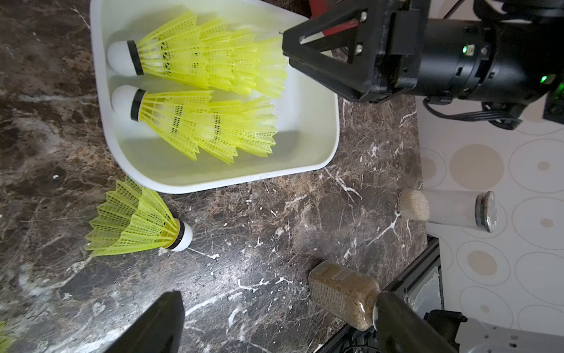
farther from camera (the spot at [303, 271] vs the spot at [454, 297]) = the spot at [454, 297]
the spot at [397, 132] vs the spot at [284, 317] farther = the spot at [397, 132]
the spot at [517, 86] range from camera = 7.0 inches
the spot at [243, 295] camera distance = 11.7 inches
